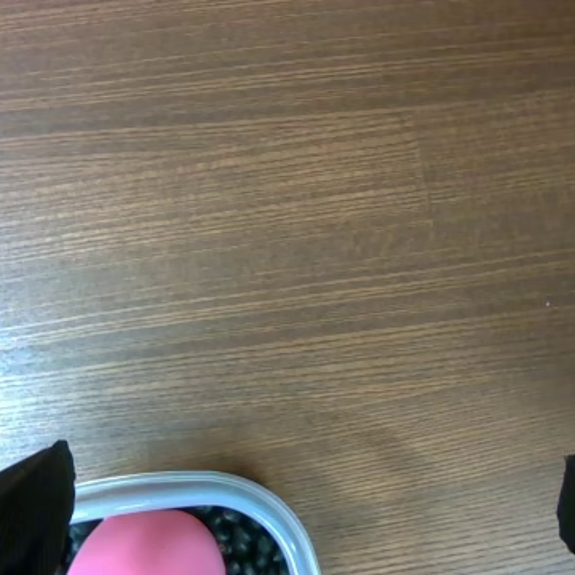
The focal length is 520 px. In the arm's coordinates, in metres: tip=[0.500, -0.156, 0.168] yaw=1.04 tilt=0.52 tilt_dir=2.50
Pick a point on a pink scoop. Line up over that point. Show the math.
Pink scoop: pixel (150, 542)
Spot straight below the gripper: (306, 382)
Offset right in the image ≈ -0.062 m
Offset up in the image ≈ -0.056 m
Image right, in the arm's axes = (cos(yaw), sin(yaw)) = (cos(1.04), sin(1.04)) = (0.506, 0.862)
Image up, in the arm's axes = (-sin(yaw), cos(yaw)) = (-0.862, 0.506)
Move = offset right × image right + offset up × image up = -0.062 × (0.506, 0.862) + (-0.056) × (-0.862, 0.506) = (0.017, -0.082) m
Target = tip + move = (0.500, -0.156) + (0.017, -0.082) = (0.517, -0.238) m
Length of the move = √(0.017² + (-0.082)²) = 0.084 m
Already lined up (within 0.02 m)? 0.084 ≥ 0.02, so no
